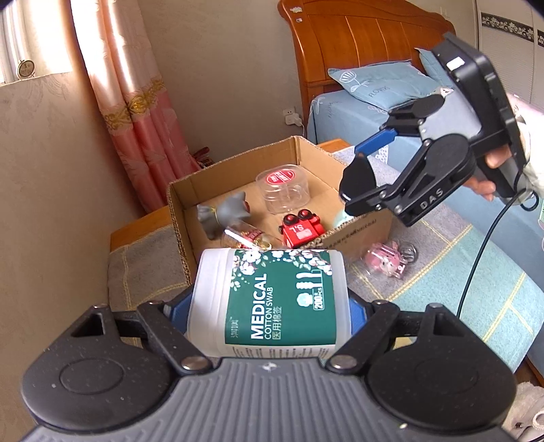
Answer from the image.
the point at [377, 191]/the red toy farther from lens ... the red toy
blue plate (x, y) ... not in view
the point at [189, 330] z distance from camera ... 4.3 inches
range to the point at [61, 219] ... 10.6 inches
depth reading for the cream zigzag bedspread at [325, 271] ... can't see any cream zigzag bedspread
